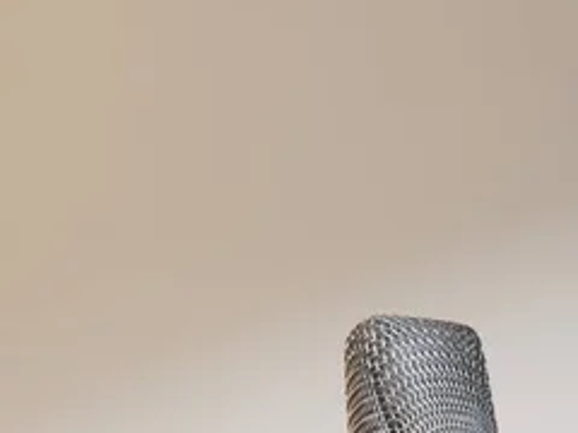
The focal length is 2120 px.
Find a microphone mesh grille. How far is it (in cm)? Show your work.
Location: (417, 386)
Edges: (345, 369), (492, 405)
Size in pixels = sqrt((492 - 345)^2 + (405 - 369)^2) = 151 px
Real size ≈ 4.9 cm
Depth = focal length * real size / size in pixels = 2120 * 4.9 / 151 = 68.8 cm
